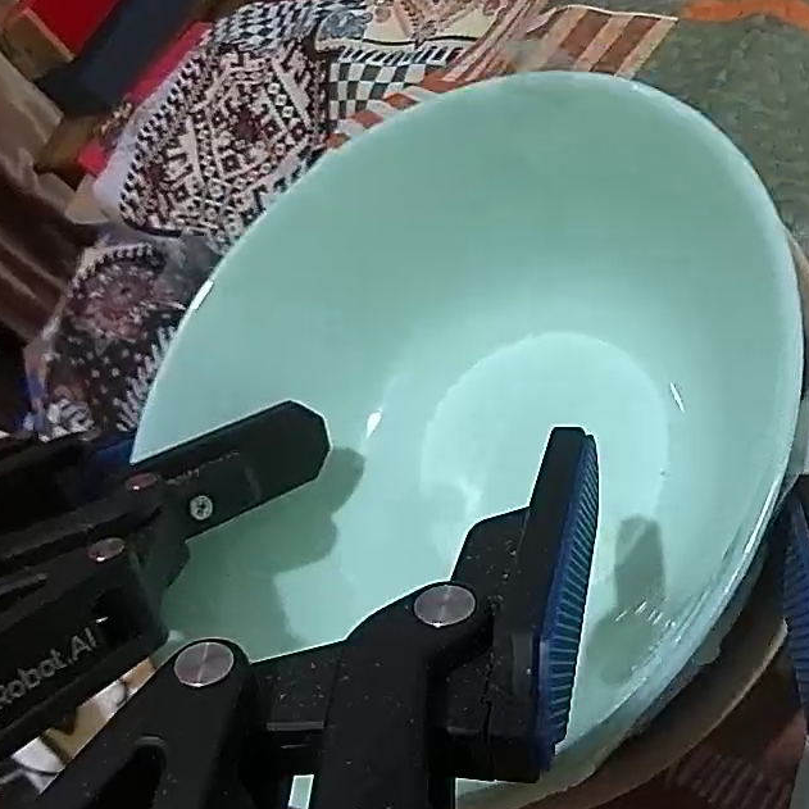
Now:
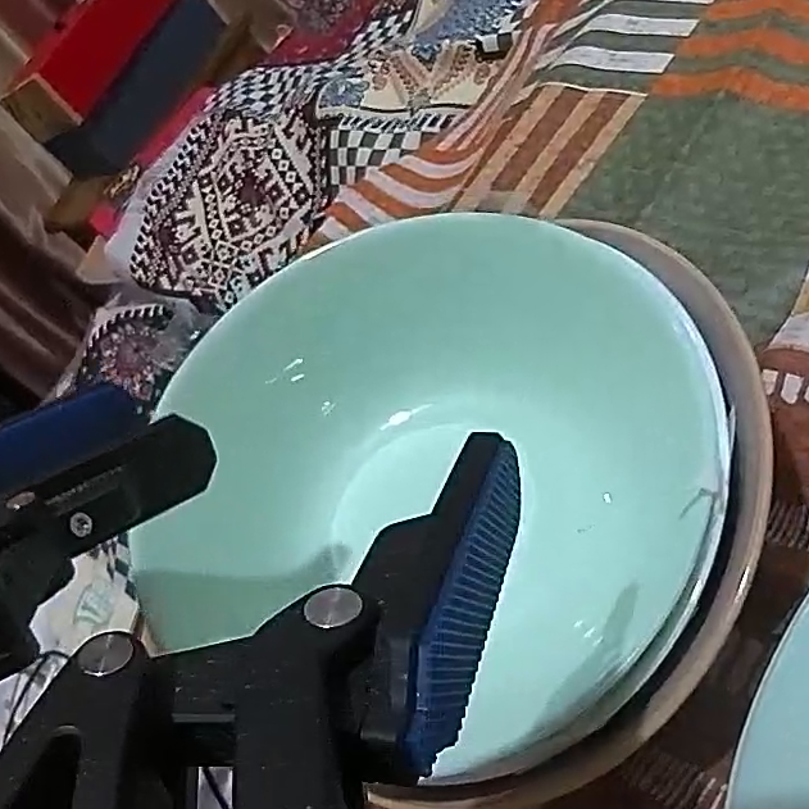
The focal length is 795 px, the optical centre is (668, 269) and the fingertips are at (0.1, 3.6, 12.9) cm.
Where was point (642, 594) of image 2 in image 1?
[698, 568]
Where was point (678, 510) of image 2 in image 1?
[741, 469]
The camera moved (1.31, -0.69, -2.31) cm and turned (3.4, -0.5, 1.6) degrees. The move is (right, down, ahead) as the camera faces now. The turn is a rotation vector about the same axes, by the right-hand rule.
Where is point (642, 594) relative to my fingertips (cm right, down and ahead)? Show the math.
Same point in image 1: (698, 568)
Lens distortion: significant, but it mostly cancels in the depth
With the camera's turn undone = (698, 568) rotated by (-3.4, 0.5, -1.6) degrees = (715, 622)
Shift in x = 715 - 642 = 73 px
Pixels from centre = 715 - 668 = 47 px
Depth = (focal length * move right - pixels from centre * move ahead) / shift = (795 * 1.31 - 47 * (-2.31)) / 73 = (1041.45 - (-108.57)) / 73 = 1150.02 / 73 = 15.8 cm
Right of the camera: about -0.5 cm
Down from the camera: about 6.9 cm
From the fingertips = (right, down, depth) - fingertips = (-0.5, 6.9, 15.8) - (0.1, 3.6, 12.9) = (-0.6, 3.3, 2.9) cm
Would the fingertips close on that exact spot? no
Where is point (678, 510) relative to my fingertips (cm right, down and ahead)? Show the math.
Same point in image 1: (741, 469)
Lens distortion: small
With the camera's turn undone = (741, 469) rotated by (-3.4, 0.5, -1.6) degrees = (756, 518)
Shift in x = 756 - 678 = 78 px
Pixels from centre = 756 - 668 = 88 px
Depth = (focal length * move right - pixels from centre * move ahead) / shift = (795 * 1.31 - 88 * (-2.31)) / 78 = (1041.45 - (-203.28)) / 78 = 1244.73 / 78 = 16.0 cm
Right of the camera: about 0.2 cm
Down from the camera: about 5.0 cm
From the fingertips = (right, down, depth) - fingertips = (0.2, 5.0, 16.0) - (0.1, 3.6, 12.9) = (0.1, 1.4, 3.1) cm
Would the fingertips close on that exact spot? no
